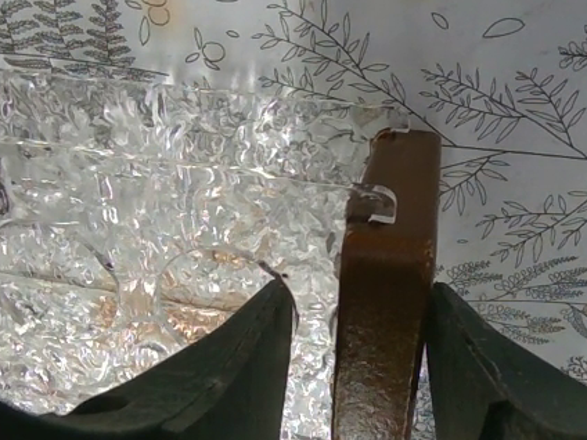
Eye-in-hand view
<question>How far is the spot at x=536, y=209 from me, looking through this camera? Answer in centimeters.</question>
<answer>18.7 centimeters</answer>
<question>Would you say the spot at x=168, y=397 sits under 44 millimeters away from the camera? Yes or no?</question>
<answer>No</answer>
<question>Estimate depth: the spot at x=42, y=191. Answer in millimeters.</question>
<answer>169 millimeters</answer>
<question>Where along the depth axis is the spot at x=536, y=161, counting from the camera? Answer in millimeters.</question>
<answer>180 millimeters</answer>
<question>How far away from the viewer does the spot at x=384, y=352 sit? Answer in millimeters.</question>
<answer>128 millimeters</answer>
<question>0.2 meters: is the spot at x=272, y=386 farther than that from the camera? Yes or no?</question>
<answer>No</answer>
